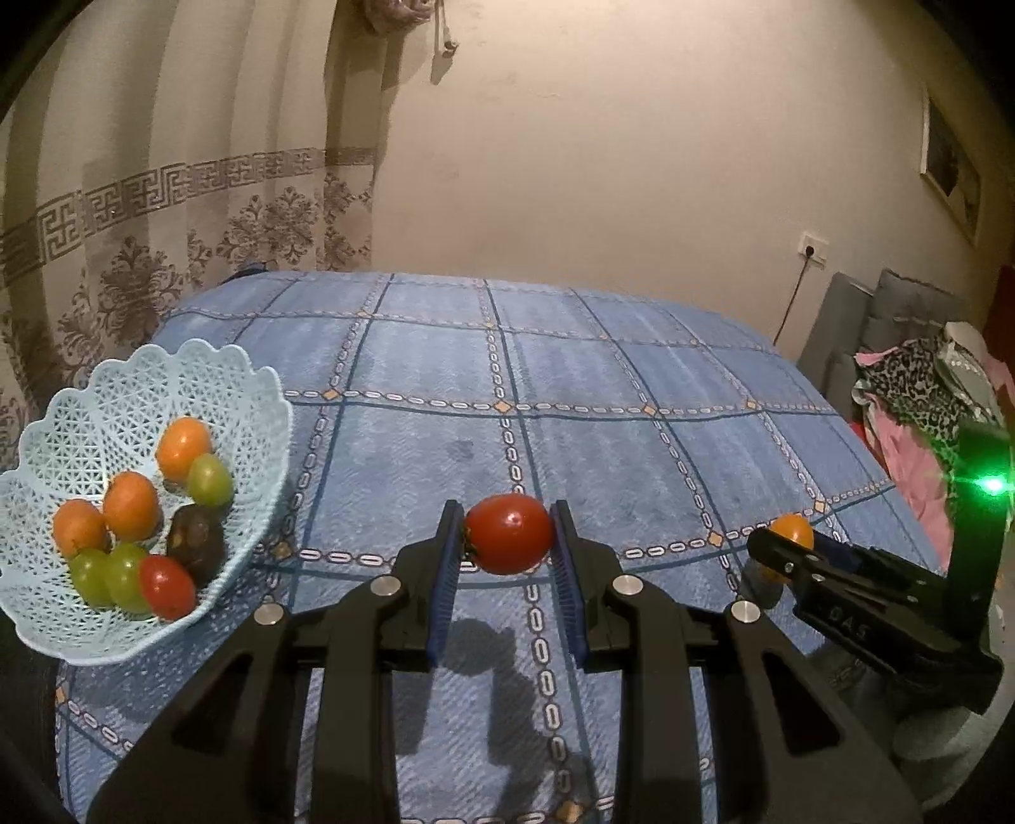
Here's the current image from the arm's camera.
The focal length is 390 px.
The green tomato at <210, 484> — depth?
About 15.9 cm.
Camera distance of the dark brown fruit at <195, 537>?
About 12.8 cm.
